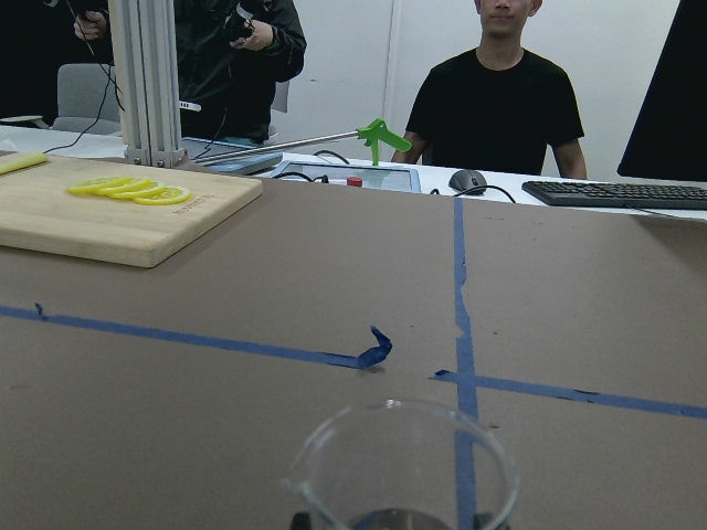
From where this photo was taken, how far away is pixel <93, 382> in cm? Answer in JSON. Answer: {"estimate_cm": 27}
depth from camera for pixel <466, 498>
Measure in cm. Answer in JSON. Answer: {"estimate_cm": 21}
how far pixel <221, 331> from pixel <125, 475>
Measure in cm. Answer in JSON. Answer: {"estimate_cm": 12}
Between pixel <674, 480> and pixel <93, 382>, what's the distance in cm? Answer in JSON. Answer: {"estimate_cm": 28}
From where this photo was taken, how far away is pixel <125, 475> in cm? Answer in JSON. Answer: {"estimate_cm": 21}
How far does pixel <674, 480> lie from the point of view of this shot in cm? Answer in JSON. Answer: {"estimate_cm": 23}
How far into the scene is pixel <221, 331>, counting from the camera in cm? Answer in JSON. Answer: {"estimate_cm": 32}
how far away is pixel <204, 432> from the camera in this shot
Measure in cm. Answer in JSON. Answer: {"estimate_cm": 24}
